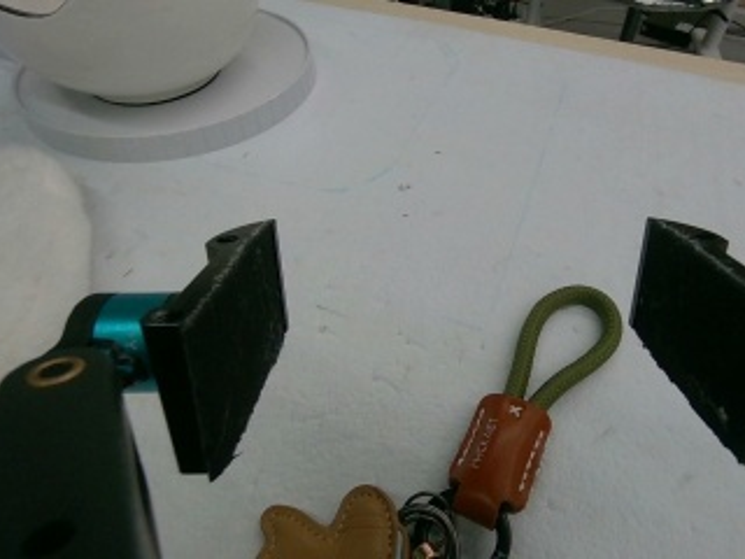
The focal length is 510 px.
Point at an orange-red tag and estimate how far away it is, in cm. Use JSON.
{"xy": [497, 462], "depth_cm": 14.6}
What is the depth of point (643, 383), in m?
0.18
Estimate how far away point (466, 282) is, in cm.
20.9
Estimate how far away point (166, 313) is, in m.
0.07
